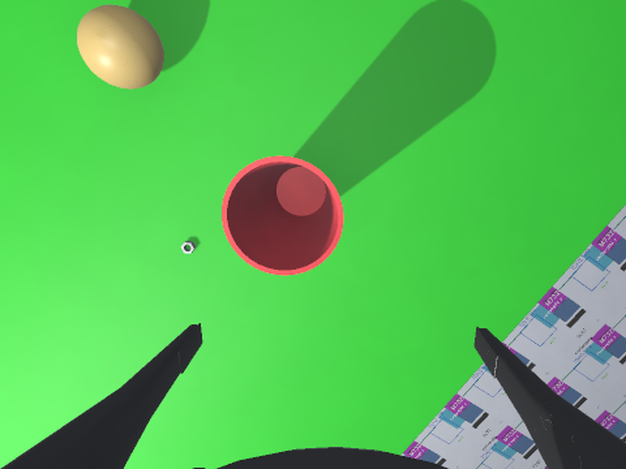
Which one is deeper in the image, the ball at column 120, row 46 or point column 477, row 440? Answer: It's point column 477, row 440.
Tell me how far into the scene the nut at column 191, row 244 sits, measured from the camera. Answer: Roughly 314 mm.
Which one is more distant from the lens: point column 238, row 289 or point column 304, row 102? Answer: It would be point column 238, row 289.
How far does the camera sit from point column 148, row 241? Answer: 322 mm or so.
